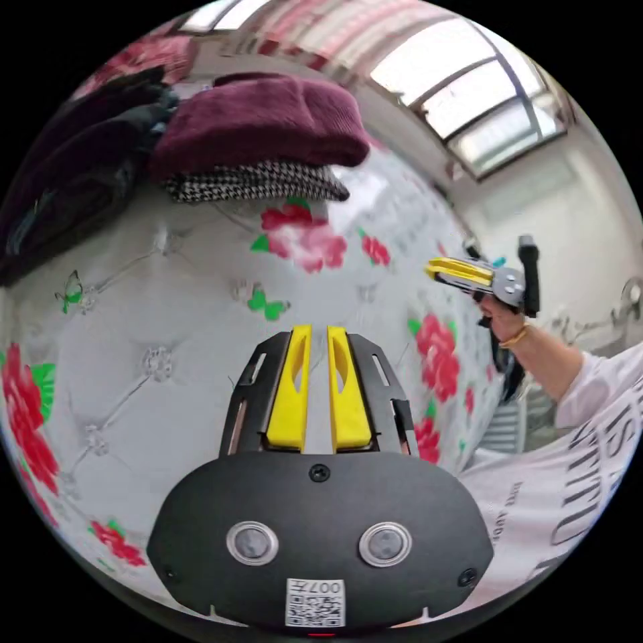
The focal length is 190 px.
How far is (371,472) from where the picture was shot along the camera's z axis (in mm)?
46

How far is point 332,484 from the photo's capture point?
44mm

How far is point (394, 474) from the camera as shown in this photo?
45 millimetres
